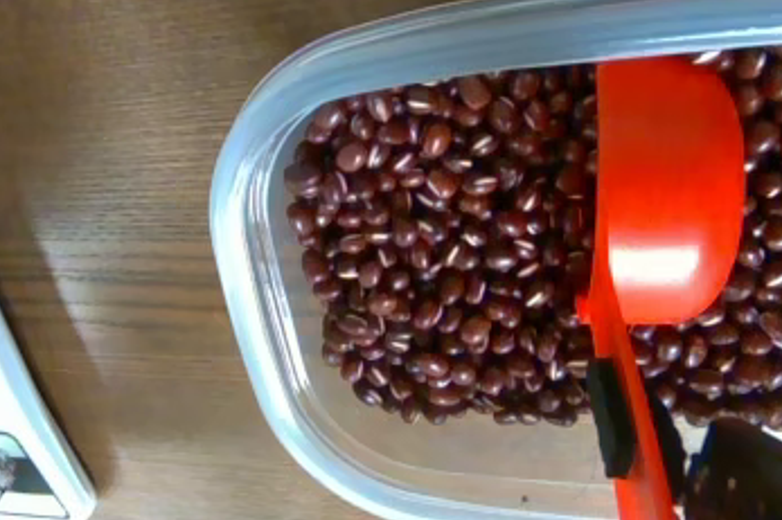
(1) Which way should the end effector shift to line up with the beans at (422, 248), left or right? Format: JSON
Solution: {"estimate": "right"}
(2) What's the z-distance of the beans at (422, 248) from the camera (cm)? Format: JSON
Solution: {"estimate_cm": 16.5}
